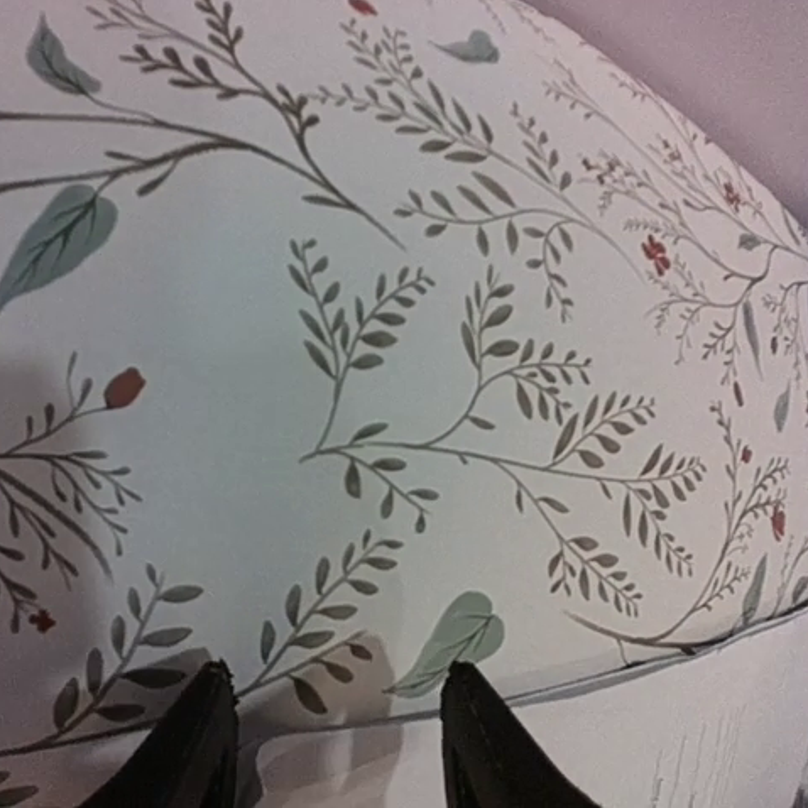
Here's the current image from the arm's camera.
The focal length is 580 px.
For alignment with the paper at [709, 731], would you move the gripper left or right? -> My answer: right.
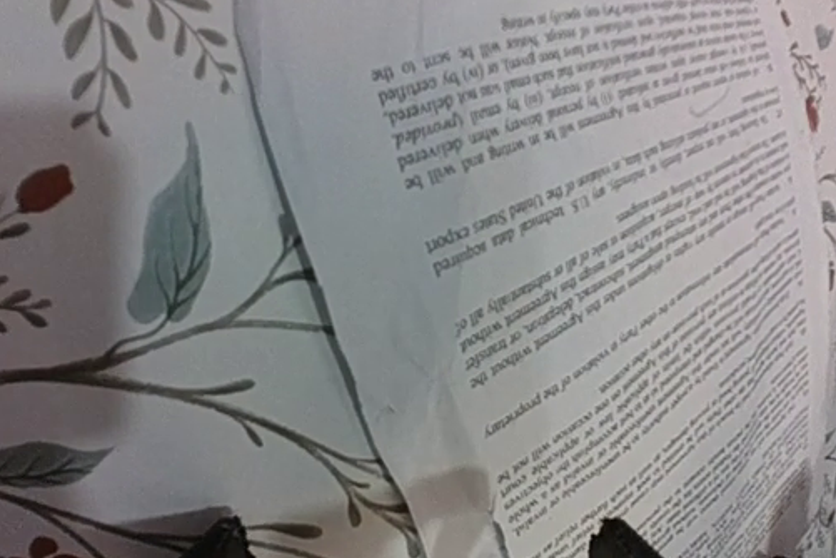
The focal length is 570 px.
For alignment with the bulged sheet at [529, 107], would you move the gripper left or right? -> My answer: right.
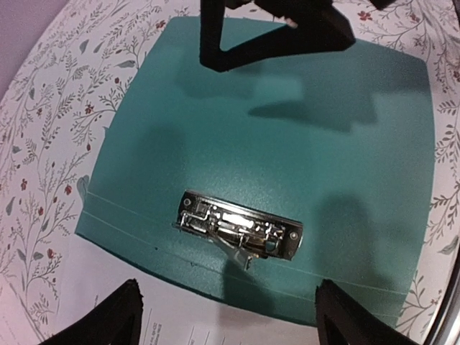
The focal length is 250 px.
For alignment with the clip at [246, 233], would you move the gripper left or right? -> My answer: right.
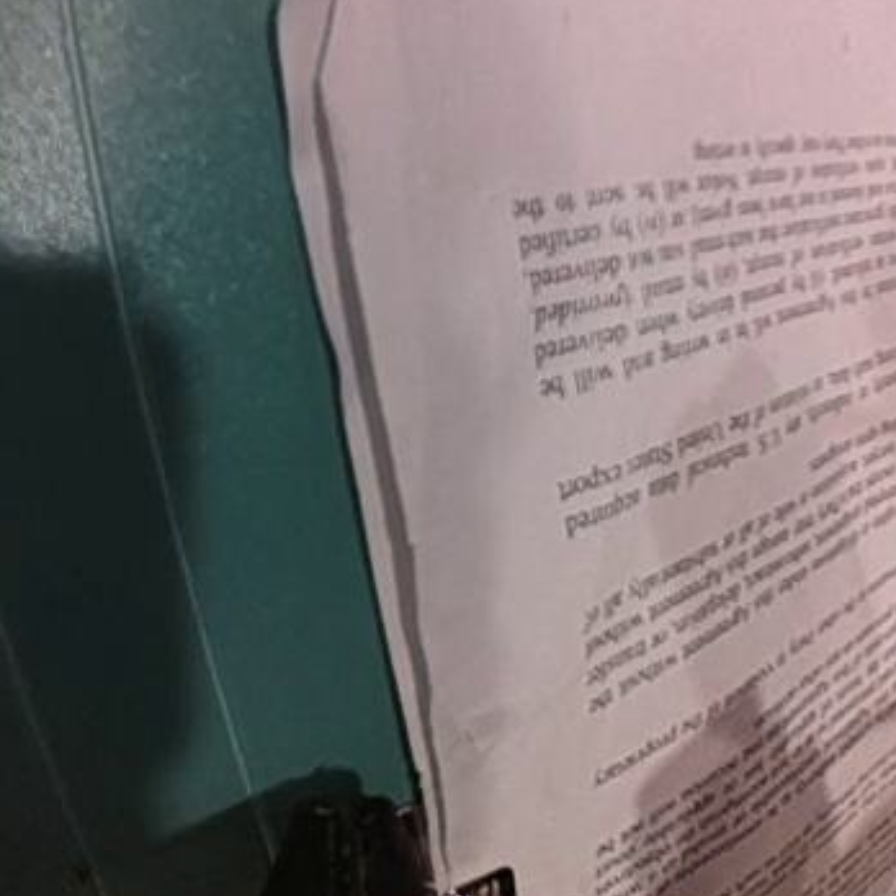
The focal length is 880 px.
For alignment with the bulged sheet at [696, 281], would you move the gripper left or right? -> My answer: right.
